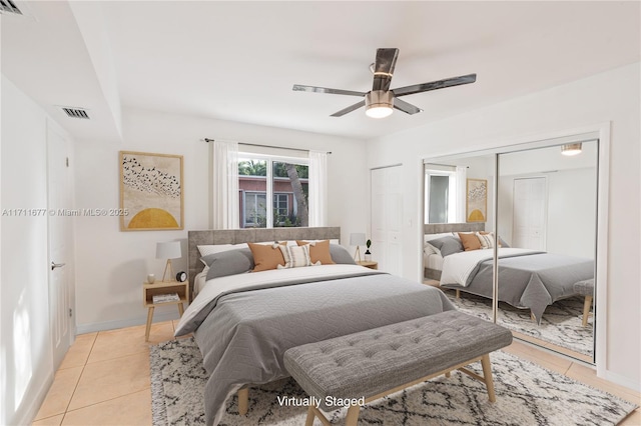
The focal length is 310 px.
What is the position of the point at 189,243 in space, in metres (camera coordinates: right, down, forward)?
(-1.59, 0.37, 3.83)

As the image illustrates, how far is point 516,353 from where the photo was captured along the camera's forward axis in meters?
3.04

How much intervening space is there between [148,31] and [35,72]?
697 millimetres

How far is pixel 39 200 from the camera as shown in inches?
92.0

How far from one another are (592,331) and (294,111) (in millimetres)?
3632

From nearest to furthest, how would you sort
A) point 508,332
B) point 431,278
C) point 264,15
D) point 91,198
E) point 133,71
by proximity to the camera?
point 264,15 < point 508,332 < point 133,71 < point 91,198 < point 431,278

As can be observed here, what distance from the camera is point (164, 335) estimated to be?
342 centimetres

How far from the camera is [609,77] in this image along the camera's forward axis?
260 cm

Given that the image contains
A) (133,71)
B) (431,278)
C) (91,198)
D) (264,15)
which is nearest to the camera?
(264,15)

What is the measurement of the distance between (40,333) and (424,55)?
3.50m

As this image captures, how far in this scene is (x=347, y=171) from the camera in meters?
5.24

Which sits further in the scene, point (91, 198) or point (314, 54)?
point (91, 198)

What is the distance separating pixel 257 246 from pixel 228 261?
0.37 m

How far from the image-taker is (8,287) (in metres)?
1.81

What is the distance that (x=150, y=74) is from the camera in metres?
2.74

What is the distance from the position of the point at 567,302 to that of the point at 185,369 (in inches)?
138

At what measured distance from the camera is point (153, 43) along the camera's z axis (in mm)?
2223

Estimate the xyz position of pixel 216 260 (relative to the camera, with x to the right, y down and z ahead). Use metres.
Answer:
(-1.13, 0.52, 3.43)

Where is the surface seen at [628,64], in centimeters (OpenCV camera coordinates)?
(244, -118, 249)

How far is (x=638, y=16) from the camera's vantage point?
74.9 inches

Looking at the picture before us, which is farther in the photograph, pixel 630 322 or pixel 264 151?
pixel 264 151

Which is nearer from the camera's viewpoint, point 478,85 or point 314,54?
point 314,54

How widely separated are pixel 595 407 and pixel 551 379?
36 centimetres
